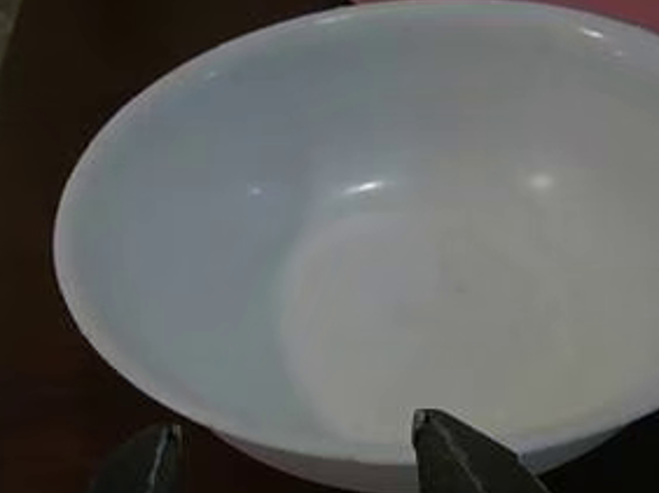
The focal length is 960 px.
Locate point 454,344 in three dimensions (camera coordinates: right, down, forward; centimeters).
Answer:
(3.0, 2.4, 23.5)

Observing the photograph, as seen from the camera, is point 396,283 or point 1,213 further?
point 1,213

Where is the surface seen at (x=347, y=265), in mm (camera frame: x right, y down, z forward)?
(4, 5, 254)

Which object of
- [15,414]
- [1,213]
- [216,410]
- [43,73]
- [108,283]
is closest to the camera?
[216,410]

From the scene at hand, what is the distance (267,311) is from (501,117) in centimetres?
8.1

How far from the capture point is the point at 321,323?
0.241 metres

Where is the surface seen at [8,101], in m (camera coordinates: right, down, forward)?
(-0.118, -0.053, 0.348)

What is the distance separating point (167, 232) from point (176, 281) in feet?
0.042

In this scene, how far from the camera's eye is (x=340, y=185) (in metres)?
0.265

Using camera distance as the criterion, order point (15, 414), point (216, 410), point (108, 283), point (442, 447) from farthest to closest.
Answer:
point (15, 414) > point (108, 283) > point (216, 410) > point (442, 447)

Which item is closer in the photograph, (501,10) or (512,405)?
(512,405)

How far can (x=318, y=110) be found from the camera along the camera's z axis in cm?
26.1

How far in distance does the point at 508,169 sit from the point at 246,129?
0.228 ft

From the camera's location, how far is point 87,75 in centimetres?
35.2

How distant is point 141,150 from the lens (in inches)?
9.09

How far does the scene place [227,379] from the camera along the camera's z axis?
218 millimetres

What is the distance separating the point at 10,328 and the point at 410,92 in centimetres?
12.8

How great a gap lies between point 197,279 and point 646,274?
10.4 cm

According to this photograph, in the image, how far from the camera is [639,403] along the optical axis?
0.167 meters

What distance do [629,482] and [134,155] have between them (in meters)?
0.134

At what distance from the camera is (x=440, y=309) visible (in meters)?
0.243

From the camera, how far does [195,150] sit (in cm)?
24.2

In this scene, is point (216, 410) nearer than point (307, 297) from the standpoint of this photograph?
Yes
